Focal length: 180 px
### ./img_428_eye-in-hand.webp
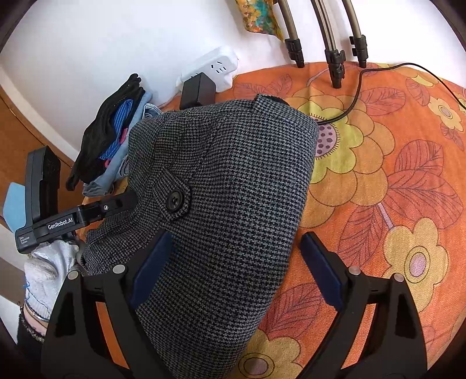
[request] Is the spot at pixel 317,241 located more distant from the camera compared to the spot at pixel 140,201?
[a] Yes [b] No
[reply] [b] No
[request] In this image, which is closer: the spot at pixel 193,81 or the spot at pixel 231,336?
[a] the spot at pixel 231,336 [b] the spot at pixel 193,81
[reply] [a] the spot at pixel 231,336
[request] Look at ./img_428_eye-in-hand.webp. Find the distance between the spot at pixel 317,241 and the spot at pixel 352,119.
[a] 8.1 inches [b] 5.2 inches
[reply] [b] 5.2 inches
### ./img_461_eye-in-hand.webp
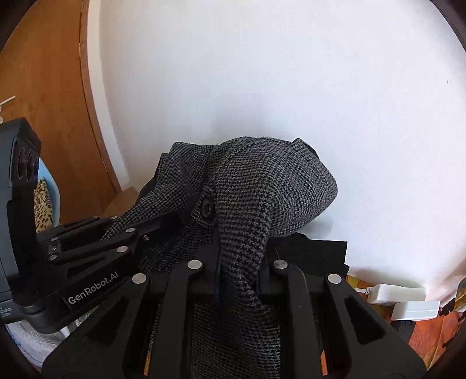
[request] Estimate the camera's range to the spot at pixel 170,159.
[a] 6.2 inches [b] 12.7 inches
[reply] [a] 6.2 inches
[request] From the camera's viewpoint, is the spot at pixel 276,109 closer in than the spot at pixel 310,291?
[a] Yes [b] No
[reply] [b] No
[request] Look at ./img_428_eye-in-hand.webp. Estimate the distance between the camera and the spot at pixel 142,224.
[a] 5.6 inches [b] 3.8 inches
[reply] [a] 5.6 inches
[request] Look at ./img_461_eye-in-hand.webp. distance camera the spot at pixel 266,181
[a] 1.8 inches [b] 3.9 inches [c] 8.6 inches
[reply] [b] 3.9 inches
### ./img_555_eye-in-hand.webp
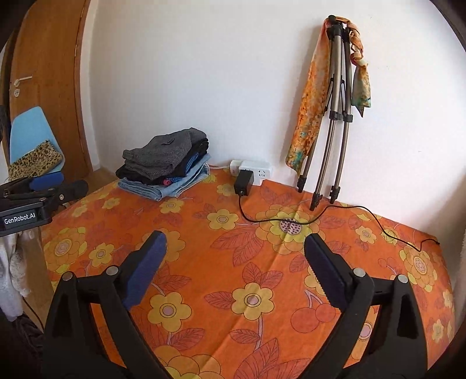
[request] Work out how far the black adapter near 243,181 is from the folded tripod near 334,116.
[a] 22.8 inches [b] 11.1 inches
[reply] [b] 11.1 inches
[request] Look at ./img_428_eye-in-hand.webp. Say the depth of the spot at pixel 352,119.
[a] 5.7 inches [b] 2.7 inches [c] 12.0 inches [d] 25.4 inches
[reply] [a] 5.7 inches
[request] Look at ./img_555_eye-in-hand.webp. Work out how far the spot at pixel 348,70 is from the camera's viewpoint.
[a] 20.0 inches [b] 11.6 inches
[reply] [b] 11.6 inches
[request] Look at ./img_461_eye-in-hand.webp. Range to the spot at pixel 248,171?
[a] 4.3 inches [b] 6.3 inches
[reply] [a] 4.3 inches
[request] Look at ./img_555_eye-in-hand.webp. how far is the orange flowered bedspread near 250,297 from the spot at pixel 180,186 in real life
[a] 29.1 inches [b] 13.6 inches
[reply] [b] 13.6 inches
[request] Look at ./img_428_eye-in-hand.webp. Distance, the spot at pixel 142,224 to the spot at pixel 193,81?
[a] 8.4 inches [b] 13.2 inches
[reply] [a] 8.4 inches
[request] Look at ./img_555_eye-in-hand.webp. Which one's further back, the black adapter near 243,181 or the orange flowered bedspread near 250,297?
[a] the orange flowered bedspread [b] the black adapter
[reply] [b] the black adapter
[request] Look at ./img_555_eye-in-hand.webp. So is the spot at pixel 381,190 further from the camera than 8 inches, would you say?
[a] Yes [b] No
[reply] [a] Yes
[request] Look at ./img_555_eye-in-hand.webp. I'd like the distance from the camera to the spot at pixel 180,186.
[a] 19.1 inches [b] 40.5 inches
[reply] [a] 19.1 inches
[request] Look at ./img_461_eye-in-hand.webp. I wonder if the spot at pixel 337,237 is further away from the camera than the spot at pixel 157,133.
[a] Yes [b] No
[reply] [b] No
